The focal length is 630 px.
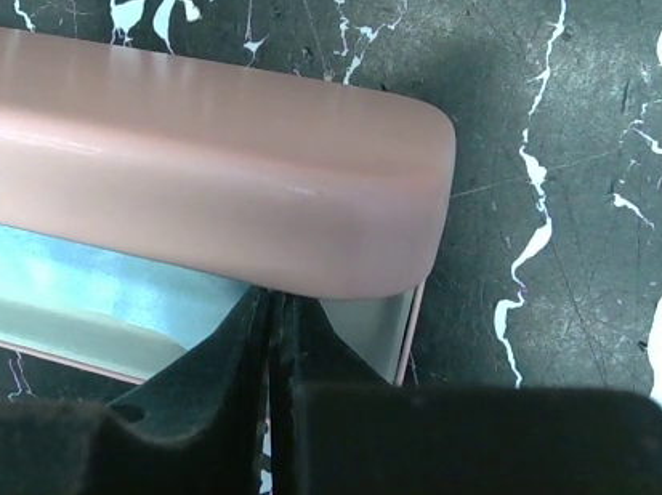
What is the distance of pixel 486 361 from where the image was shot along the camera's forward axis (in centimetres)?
15.9

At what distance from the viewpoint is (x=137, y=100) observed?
87 millimetres

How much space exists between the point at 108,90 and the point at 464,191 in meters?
0.088

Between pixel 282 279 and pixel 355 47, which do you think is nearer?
pixel 282 279

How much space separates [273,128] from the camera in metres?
0.083

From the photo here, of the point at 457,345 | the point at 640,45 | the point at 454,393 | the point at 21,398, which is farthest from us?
the point at 21,398

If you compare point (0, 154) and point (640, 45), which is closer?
point (0, 154)

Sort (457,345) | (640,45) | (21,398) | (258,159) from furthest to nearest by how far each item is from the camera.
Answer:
1. (21,398)
2. (457,345)
3. (640,45)
4. (258,159)

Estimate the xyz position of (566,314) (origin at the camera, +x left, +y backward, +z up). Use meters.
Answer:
(-0.056, -0.152, -0.016)

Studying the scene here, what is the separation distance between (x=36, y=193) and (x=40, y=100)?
13mm

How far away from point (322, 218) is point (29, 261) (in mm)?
122

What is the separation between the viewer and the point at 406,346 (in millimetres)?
158

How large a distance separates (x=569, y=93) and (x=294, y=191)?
9.4 cm

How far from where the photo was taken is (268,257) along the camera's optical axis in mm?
73

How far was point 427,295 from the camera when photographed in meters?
0.157

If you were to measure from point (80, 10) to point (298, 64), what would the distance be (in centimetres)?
5.9

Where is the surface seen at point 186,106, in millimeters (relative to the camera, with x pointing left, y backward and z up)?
(21, -89, 20)

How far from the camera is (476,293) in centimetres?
15.5

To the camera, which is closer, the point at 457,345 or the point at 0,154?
the point at 0,154

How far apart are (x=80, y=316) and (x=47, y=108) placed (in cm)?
10.2

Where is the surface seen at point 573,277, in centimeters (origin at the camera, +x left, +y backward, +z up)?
(-5.7, -15.0, -0.7)

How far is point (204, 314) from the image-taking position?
162 mm

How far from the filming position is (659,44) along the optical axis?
135mm
